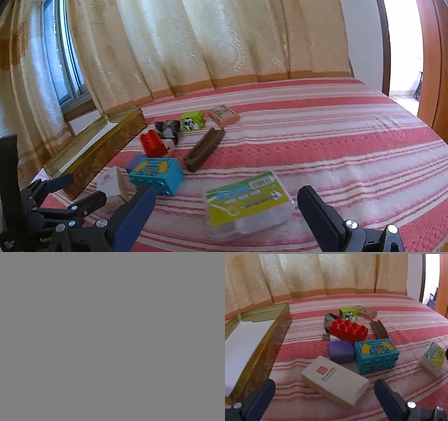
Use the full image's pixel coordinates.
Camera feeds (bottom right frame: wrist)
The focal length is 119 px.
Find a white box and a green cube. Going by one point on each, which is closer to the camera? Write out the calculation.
White box: at (334, 381), depth: about 13.2 cm
Green cube: at (348, 313), depth: about 28.1 cm
Comparison: 13.2 < 28.1
Answer: white box
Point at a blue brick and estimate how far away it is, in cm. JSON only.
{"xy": [377, 356], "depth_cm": 15.1}
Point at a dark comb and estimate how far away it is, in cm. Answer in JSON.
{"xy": [379, 329], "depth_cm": 23.4}
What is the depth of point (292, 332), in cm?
27.7
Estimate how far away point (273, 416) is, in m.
0.12
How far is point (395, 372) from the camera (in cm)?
15.8
